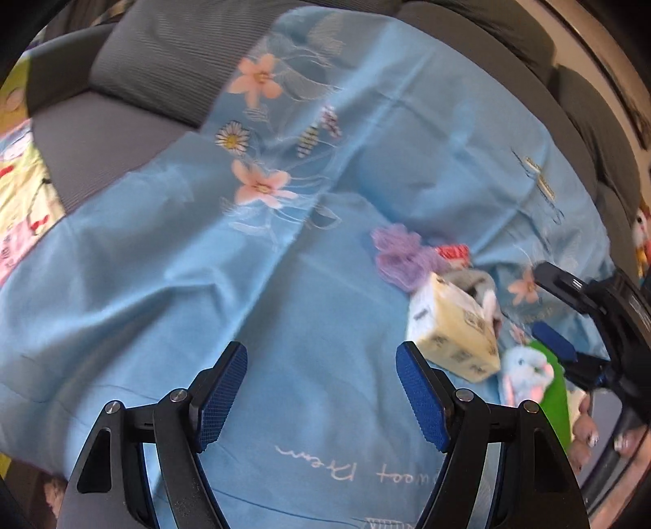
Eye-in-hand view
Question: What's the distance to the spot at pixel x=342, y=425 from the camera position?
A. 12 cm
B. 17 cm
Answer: B

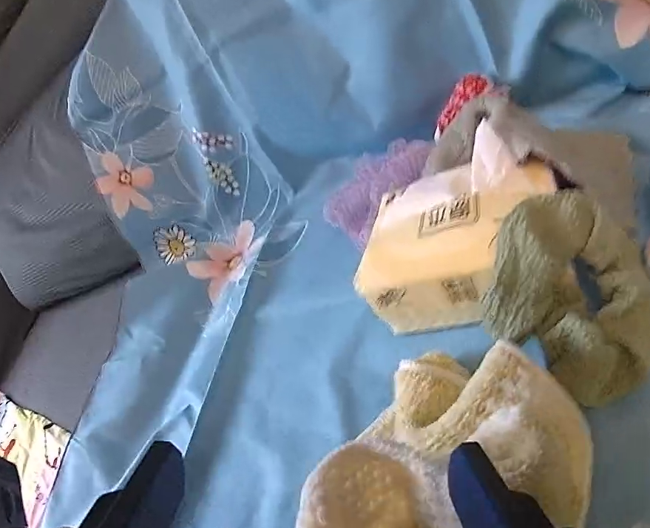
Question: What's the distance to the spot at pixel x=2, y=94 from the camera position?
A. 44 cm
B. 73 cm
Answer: B

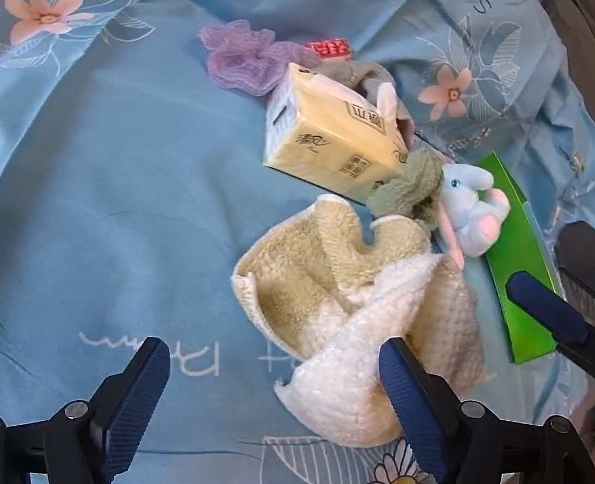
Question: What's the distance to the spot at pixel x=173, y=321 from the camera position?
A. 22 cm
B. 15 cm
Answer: B

